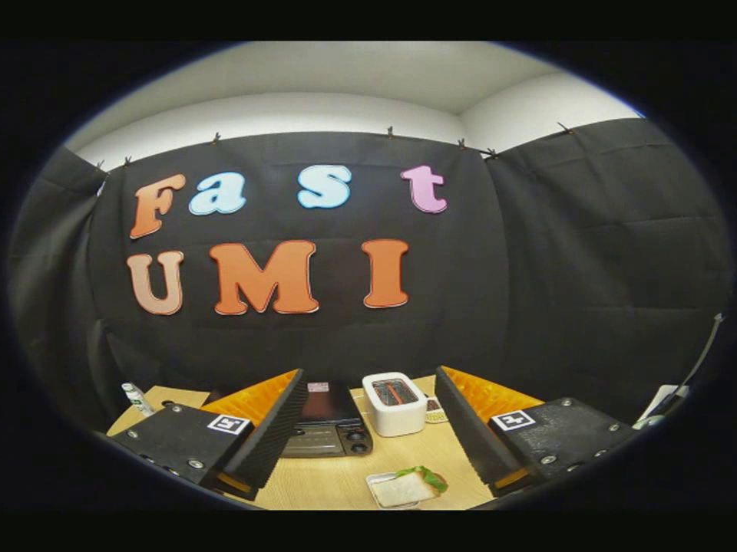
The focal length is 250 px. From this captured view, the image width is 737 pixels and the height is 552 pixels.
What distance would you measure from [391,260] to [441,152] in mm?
872

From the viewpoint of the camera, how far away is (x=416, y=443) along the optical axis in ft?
1.68

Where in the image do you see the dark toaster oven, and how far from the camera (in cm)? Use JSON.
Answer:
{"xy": [329, 431], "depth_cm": 47.5}

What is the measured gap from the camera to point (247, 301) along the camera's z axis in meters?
0.87

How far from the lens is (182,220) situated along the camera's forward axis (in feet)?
2.85

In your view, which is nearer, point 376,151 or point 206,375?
point 206,375

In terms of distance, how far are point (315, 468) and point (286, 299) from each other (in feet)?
2.20

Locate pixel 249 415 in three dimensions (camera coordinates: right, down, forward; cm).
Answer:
(-5.2, 6.9, 8.3)

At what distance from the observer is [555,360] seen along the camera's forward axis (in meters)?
0.82

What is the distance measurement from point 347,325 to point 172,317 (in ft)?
2.45

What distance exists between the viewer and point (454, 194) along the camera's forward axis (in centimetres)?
117.7

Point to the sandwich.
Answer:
(410, 485)

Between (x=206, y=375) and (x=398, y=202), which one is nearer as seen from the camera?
(x=206, y=375)

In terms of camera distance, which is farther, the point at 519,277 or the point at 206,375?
the point at 519,277

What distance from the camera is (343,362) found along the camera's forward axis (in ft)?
2.96

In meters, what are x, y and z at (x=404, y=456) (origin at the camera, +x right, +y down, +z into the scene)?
(0.088, 0.511, 0.461)

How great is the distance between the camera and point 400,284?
3.276 ft

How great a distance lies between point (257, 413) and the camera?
0.09 m

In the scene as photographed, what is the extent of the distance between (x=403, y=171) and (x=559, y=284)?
955mm
